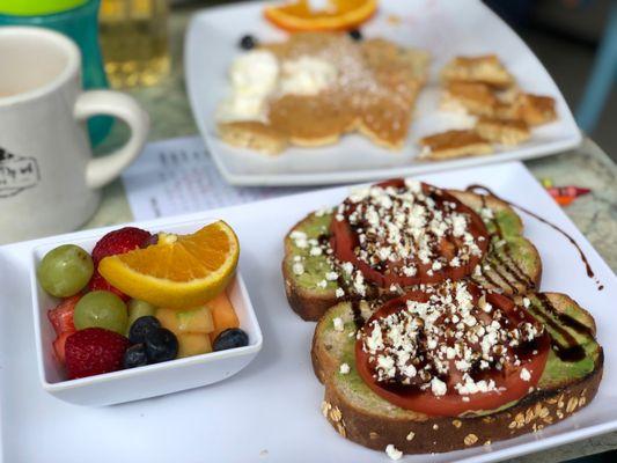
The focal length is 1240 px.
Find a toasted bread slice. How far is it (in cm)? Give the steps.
Location: (443, 430)
Edge pixels: (325, 397), (599, 383)
Apparent span = √((599 - 325)² + (397 - 383)²) = 274 px
Physical span ≈ 12.4 cm
Distance from the camera = focal length · physical span / apparent span = 1240 · 12.4 / 274 = 56.1 cm
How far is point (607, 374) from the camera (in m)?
0.591
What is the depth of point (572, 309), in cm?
60.9
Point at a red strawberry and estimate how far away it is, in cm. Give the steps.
Location: (94, 352)
Edge pixels: (66, 360), (129, 343)
Apparent span = √((129 - 66)² + (360 - 343)²) = 65 px
Physical span ≈ 2.9 cm
Distance from the camera = focal length · physical span / apparent span = 1240 · 2.9 / 65 = 55.3 cm
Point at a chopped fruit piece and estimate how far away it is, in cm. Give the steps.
Location: (177, 267)
Edge pixels: (109, 281), (239, 254)
Apparent span = √((239 - 109)² + (281 - 254)²) = 133 px
Physical span ≈ 6.2 cm
Distance from the camera = focal length · physical span / apparent span = 1240 · 6.2 / 133 = 57.8 cm
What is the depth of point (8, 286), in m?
0.637
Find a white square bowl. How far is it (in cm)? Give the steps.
Location: (141, 374)
Edge pixels: (35, 339), (259, 348)
Apparent span = √((259 - 35)² + (348 - 339)²) = 224 px
Physical span ≈ 10.2 cm
Distance from the camera = focal length · physical span / apparent span = 1240 · 10.2 / 224 = 56.5 cm
